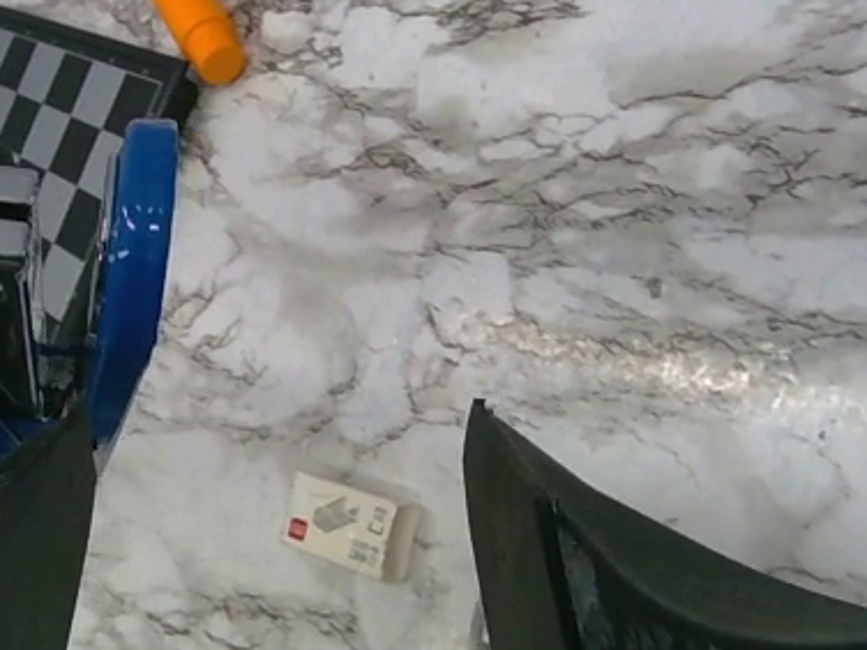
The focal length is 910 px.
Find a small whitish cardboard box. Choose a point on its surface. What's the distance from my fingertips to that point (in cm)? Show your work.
Where the fingertips would meet: at (278, 440), depth ~ 14.9 cm
Small whitish cardboard box: at (342, 524), depth ~ 35.9 cm
Forward = object depth - fingertip depth = 35.9 - 14.9 = 21.0 cm
Right of the fingertips ~ 1.7 cm
Down from the fingertips ~ 6.1 cm
Distance = sqrt(forward**2 + right**2 + down**2) = sqrt(21.0**2 + 1.7**2 + 6.1**2) = 21.9 cm
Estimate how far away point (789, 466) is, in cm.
27.8
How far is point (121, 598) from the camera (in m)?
0.454
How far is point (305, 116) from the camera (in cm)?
44.4
